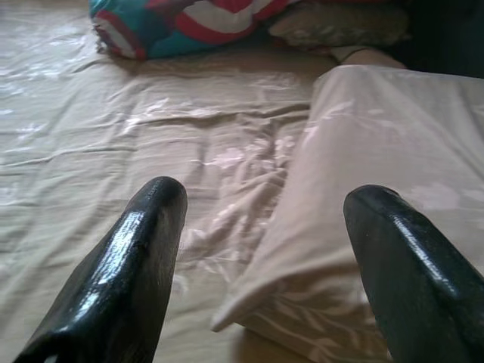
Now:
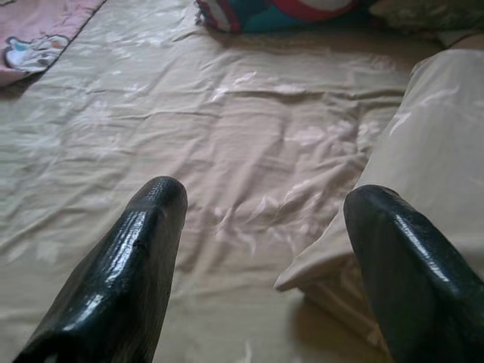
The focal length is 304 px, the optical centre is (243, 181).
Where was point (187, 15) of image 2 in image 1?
[87, 43]
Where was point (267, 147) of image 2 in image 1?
[188, 176]
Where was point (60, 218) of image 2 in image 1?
out of view
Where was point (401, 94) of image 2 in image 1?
[308, 107]
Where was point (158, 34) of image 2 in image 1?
[54, 65]
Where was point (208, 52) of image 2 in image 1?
[114, 82]
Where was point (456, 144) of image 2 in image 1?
[359, 152]
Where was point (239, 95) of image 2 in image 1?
[153, 124]
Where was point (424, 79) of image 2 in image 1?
[325, 93]
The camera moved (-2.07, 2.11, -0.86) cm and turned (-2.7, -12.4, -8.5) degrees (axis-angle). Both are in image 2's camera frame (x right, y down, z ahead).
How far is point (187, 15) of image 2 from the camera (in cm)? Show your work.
Same point in image 1: (87, 43)
Lens distortion: small
Corrected for the turn = (87, 43) rotated by (2.7, 12.4, 8.5) degrees = (181, 21)
Parallax in x = 181 - 187 = -6 px, too small to triangulate
Depth ≈ 92.0 cm
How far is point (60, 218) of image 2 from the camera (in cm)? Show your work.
Same point in image 1: out of view, so can't triangulate
Depth ≈ 45.4 cm
